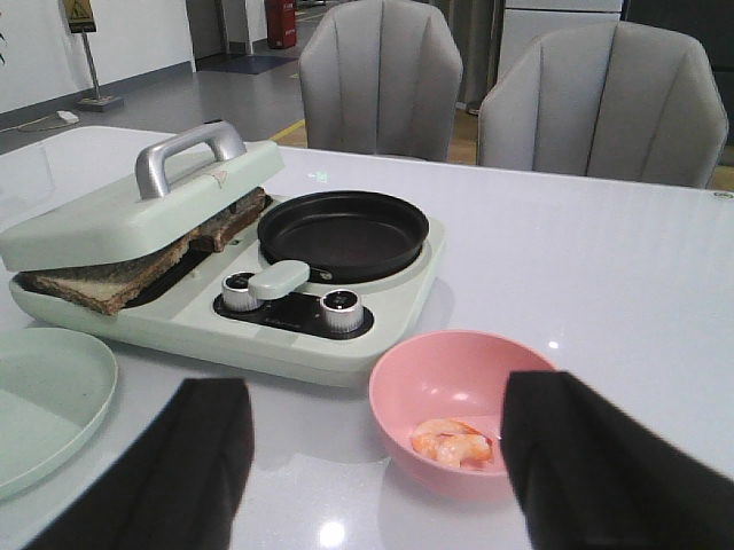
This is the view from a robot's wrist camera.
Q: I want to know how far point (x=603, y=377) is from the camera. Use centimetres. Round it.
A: 46 cm
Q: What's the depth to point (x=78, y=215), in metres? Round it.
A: 0.46 m
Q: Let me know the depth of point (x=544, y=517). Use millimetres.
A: 84 mm
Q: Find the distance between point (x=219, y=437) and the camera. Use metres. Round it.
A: 0.09 m
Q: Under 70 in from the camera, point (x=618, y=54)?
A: yes
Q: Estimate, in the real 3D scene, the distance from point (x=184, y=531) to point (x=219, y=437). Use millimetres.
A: 19 mm
